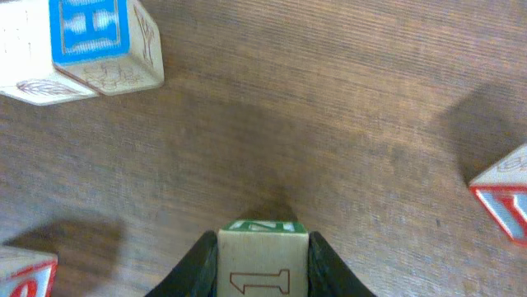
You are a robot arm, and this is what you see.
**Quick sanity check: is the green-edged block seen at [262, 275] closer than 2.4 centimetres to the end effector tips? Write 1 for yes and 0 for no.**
1

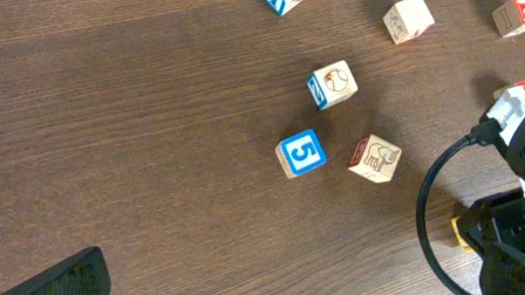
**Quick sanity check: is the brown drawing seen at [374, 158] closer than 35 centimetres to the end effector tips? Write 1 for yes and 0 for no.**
1

